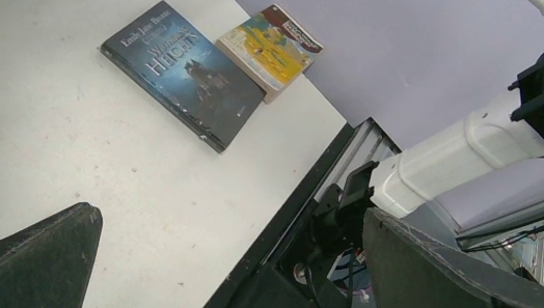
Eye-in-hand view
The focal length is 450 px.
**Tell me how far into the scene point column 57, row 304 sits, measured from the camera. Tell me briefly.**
About 113 mm from the camera.

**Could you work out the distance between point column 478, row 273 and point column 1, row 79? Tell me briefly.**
roughly 554 mm

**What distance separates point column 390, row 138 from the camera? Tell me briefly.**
About 893 mm.

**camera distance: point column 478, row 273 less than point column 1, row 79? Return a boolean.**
true

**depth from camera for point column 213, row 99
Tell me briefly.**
653 mm.

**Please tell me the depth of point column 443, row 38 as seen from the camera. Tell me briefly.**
Somewhere near 753 mm.

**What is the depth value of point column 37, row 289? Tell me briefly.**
Estimated at 102 mm.

